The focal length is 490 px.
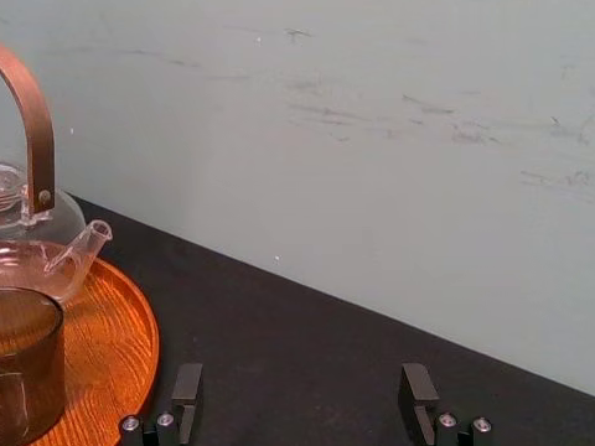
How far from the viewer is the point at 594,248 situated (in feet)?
1.174

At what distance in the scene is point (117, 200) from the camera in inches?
22.42

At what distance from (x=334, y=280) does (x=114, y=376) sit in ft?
0.722

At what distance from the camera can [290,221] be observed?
1.532ft

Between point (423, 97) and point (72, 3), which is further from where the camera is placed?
point (72, 3)

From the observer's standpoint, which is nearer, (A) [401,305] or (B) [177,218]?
(A) [401,305]

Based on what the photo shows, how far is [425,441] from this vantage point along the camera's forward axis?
0.492ft

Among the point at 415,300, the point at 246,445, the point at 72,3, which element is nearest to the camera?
the point at 246,445

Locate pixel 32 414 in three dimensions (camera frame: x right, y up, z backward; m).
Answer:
(-0.138, -0.100, -0.247)

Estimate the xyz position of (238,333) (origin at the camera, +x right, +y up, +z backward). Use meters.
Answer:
(-0.046, -0.087, -0.380)

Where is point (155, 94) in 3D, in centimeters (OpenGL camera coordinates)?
(-14.8, 13.3, -50.5)

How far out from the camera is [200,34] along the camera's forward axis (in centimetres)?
46.3

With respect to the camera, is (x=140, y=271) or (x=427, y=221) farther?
(x=140, y=271)

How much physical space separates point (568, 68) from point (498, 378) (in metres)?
0.232

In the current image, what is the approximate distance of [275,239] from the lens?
0.479 metres

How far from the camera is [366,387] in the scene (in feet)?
1.131

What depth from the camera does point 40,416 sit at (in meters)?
0.251

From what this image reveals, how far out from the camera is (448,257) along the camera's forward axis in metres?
0.408

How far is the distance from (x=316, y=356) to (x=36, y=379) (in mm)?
195

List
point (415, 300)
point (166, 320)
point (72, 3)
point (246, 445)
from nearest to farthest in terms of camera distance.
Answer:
point (246, 445), point (166, 320), point (415, 300), point (72, 3)

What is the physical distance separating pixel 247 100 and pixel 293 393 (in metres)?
0.268

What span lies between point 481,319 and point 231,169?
0.268m

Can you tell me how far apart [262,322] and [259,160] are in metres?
0.157
